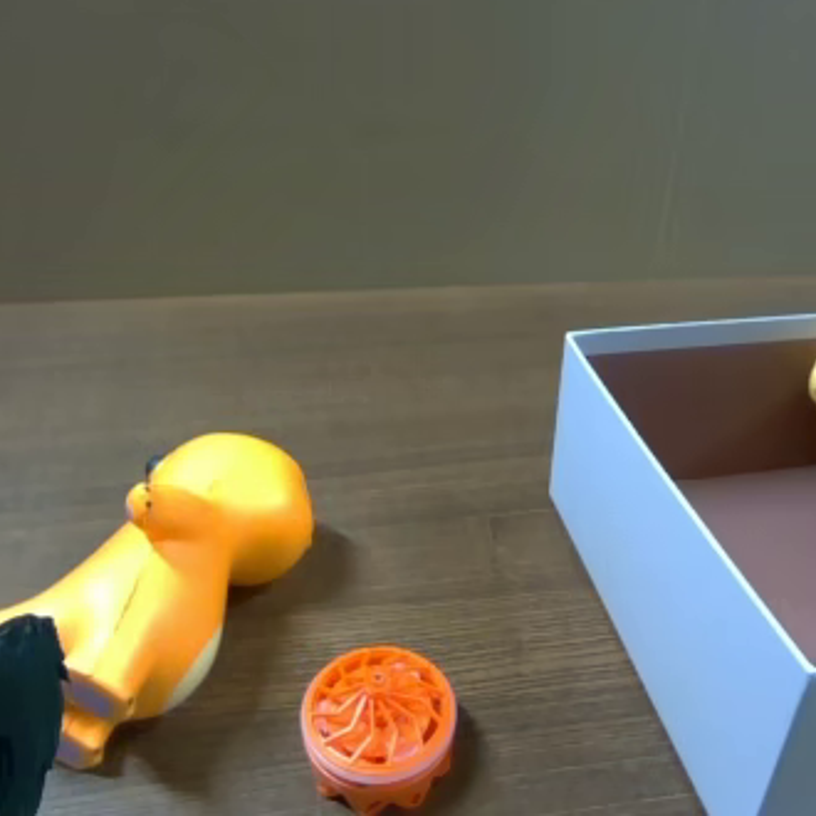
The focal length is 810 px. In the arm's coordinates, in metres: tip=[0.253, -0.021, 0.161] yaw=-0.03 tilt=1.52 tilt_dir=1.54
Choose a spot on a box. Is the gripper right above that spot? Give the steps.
Box: pixel (683, 419)
Spot straight below the gripper: below the image
Error right in the image ≈ 0.118 m
Error up in the image ≈ 0.270 m
Image right, in the arm's axes = (cos(yaw), sin(yaw)) = (cos(-0.03), sin(-0.03)) = (1.000, -0.030)
Image up, in the arm's axes = (-sin(yaw), cos(yaw)) = (0.030, 1.000)
Move = error right · image right + error up · image up = 0.118 · (1.000, -0.030) + 0.270 · (0.030, 1.000) = (0.126, 0.266) m
Target = tip + move = (0.253, -0.021) + (0.126, 0.266) = (0.379, 0.245) m
Distance to move = √(0.126² + 0.266²) = 0.294 m
Lined up (within 0.02 m)? 0.294 ≥ 0.02, so no
